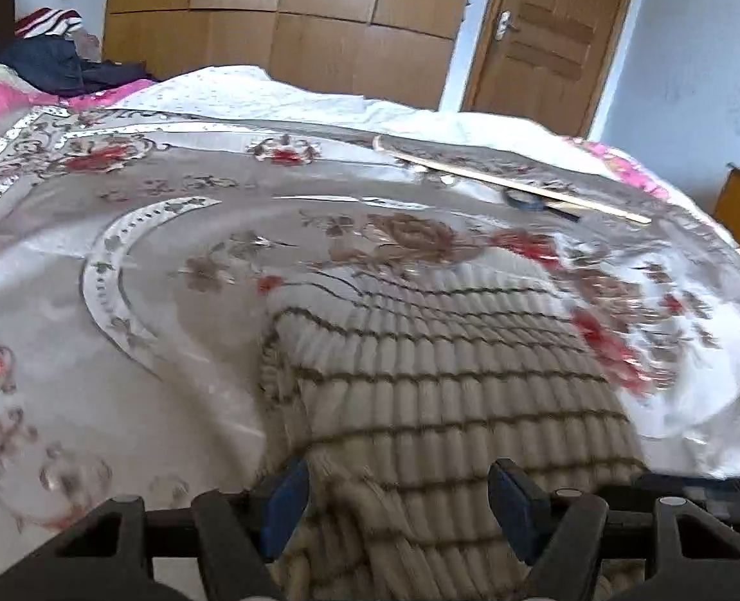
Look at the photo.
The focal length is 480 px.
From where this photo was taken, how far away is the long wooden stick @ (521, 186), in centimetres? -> approximately 70.1 centimetres
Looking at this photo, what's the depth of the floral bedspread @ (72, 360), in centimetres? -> approximately 23.9 centimetres
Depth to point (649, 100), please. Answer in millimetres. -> approximately 2328 millimetres
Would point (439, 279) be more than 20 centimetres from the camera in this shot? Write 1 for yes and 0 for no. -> 1
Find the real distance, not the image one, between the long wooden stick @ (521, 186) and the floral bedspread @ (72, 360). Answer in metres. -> approximately 0.648 metres
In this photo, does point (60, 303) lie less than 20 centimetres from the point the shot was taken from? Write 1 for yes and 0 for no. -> 0
